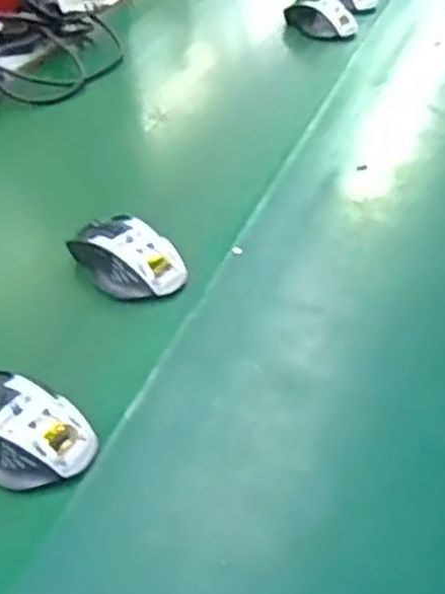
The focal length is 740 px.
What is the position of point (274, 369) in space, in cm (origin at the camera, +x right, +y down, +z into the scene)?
(3.9, 5.5, 55.4)

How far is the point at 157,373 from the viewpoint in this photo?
1.830 feet

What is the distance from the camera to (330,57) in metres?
1.098

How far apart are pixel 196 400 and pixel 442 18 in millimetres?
807

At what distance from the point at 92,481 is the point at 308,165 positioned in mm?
435

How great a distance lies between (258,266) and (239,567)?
11.43 inches

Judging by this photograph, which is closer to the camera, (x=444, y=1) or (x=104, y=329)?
(x=104, y=329)

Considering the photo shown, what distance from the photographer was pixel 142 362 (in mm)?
572

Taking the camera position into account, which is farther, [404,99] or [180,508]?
[404,99]

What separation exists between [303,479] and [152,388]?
136 millimetres

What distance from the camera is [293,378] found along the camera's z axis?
54.6cm

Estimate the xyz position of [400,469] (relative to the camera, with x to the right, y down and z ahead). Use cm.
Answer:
(11.9, 11.5, 48.2)

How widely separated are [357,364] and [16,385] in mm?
248

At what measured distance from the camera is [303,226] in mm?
709

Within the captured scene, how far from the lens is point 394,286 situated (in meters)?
0.638

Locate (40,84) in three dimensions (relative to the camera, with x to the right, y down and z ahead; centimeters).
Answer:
(-23.1, -26.6, 98.9)

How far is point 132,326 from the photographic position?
2.022 feet

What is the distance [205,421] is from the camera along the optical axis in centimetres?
52.1

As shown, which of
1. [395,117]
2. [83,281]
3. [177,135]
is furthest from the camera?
[177,135]

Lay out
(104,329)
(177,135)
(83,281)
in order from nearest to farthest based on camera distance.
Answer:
(104,329)
(83,281)
(177,135)

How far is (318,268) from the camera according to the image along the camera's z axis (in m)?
0.657

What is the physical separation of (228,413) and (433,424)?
0.477ft

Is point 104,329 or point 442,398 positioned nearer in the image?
point 442,398
